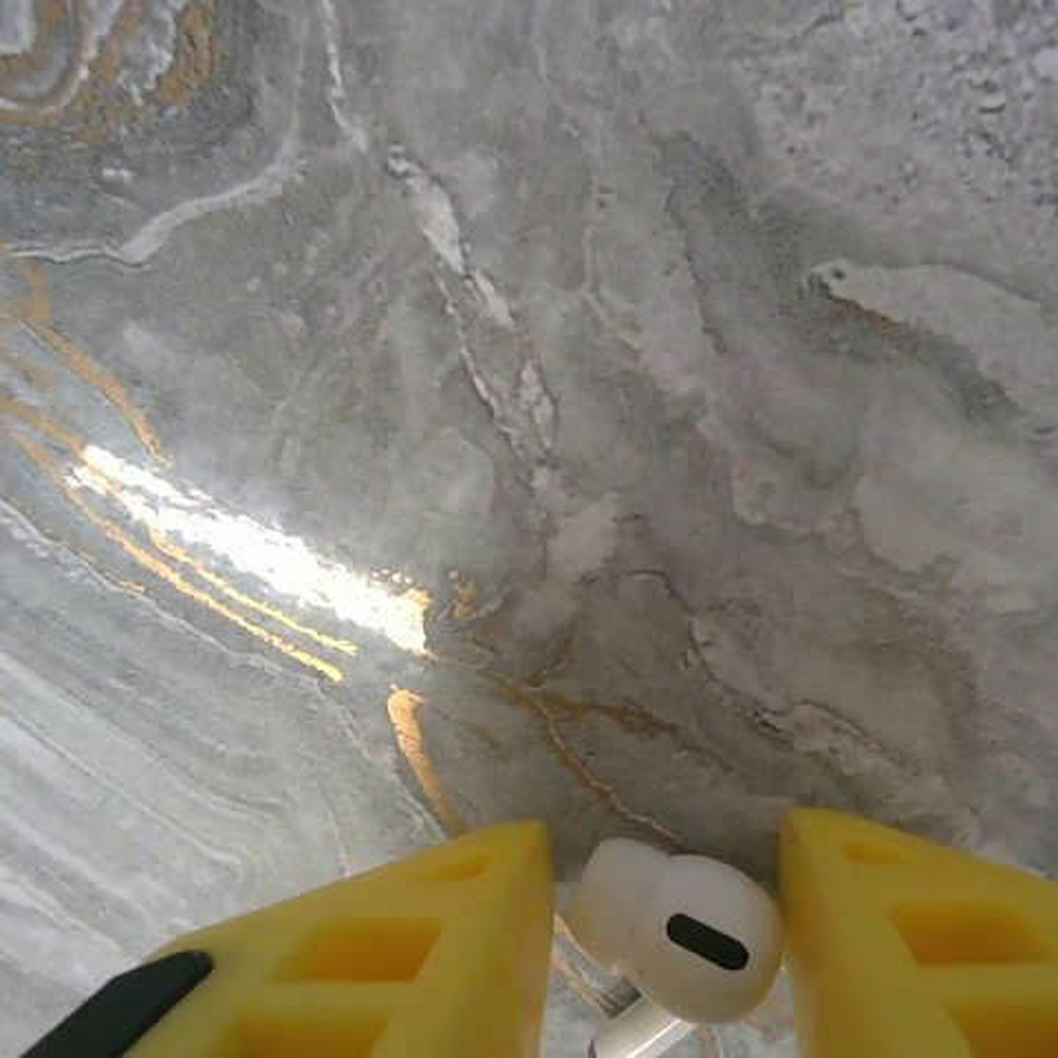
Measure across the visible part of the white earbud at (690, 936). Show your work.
Actual size ~ 2.0 cm
Endpoints: (591, 956), (777, 920)
Size in pixels = sqrt((777 - 591)**2 + (956 - 920)**2) = 189 px
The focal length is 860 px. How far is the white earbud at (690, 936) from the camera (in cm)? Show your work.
Distance = focal length * actual size / size in pixels = 860 * 2.0 / 189 = 9.1 cm
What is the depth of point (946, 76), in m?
0.070
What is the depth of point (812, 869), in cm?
7.7
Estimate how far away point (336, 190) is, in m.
0.076
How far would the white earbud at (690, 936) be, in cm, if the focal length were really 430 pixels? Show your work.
Distance = focal length * actual size / size in pixels = 430 * 2.0 / 189 = 4.6 cm
